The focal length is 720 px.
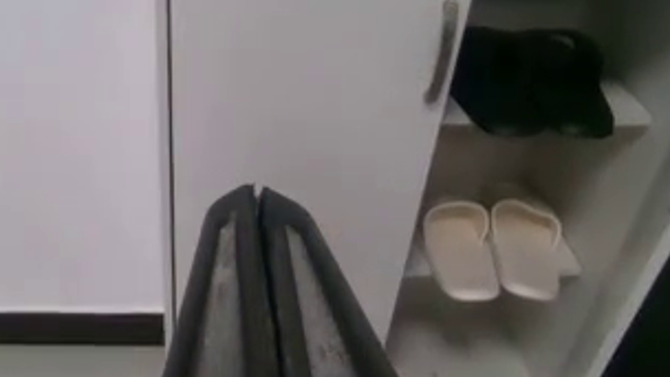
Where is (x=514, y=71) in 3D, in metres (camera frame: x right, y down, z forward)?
(0.180, -0.120, 0.812)

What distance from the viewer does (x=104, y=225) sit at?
1.01m

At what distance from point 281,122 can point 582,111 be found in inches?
12.26

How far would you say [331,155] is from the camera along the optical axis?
672mm

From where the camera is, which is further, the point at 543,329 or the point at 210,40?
the point at 543,329

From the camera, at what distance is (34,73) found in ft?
2.81

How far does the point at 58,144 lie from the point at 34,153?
1.44 inches

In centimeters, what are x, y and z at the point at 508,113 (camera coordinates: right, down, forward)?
(15.9, -7.0, 74.3)

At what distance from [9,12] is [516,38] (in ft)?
1.90

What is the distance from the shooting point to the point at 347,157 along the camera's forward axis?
2.221 feet

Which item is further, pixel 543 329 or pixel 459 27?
pixel 543 329

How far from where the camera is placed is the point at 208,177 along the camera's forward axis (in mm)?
656

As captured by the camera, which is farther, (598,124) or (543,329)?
(543,329)

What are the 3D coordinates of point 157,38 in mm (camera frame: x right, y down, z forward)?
(-142, -119, 566)

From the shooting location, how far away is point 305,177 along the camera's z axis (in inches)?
26.80

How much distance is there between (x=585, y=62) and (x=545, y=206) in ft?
0.63

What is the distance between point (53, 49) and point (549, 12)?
0.60 meters

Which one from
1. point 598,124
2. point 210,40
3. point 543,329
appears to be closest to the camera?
point 210,40

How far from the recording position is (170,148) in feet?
2.03

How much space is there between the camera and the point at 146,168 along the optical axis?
0.96 metres

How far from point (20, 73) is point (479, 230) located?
1.952ft

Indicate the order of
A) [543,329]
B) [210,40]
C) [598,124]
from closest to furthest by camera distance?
[210,40], [598,124], [543,329]

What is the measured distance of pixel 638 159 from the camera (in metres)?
0.82
